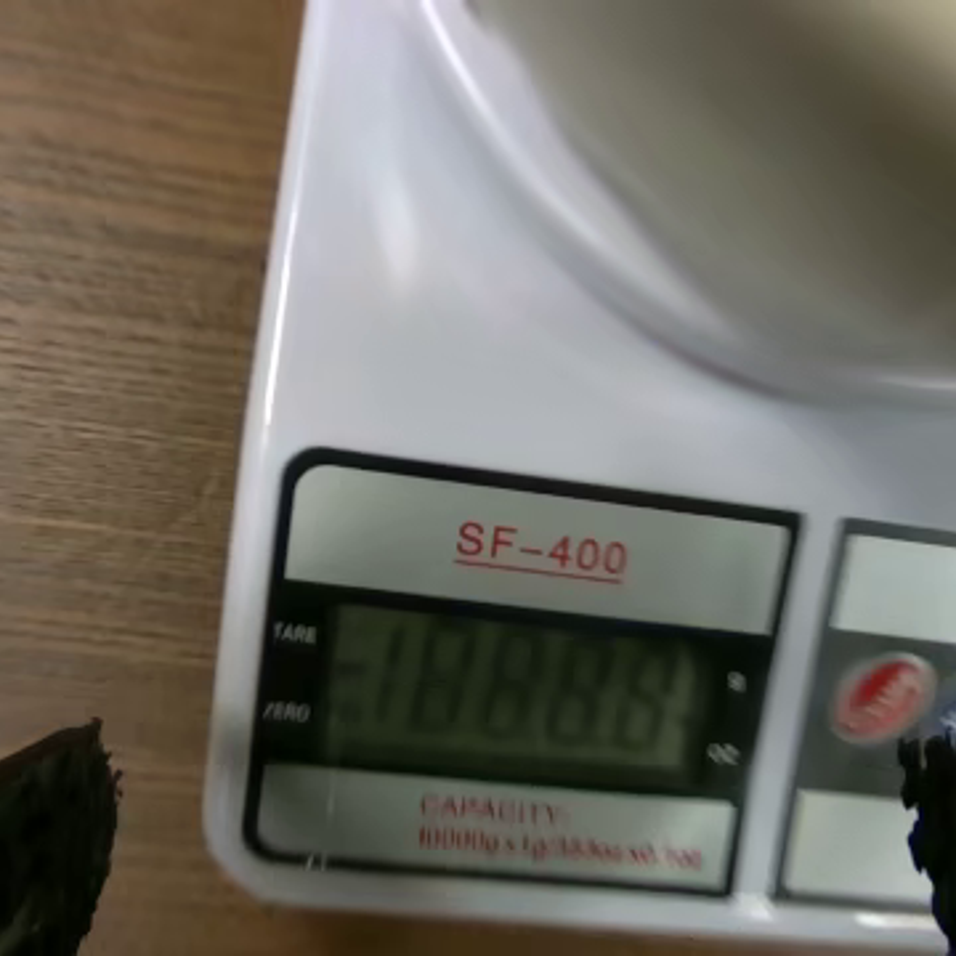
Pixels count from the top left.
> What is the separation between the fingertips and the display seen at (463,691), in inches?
0.8 inches
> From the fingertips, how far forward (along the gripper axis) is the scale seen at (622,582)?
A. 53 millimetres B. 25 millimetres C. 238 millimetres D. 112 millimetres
B. 25 millimetres
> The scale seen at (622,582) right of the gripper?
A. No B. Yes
B. Yes
